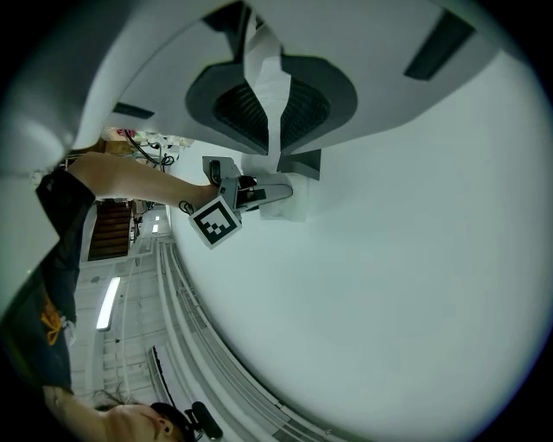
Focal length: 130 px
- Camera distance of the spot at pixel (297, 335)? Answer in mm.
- Roughly 359 millimeters.
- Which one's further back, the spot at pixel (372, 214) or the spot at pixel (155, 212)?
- The spot at pixel (155, 212).
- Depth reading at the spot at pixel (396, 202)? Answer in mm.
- Roughly 178 millimeters.
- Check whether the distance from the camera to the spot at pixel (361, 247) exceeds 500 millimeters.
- No.
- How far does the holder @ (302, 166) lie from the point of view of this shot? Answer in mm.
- Roughly 229 millimeters.
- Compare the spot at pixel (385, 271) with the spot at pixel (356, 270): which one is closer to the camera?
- The spot at pixel (385, 271).
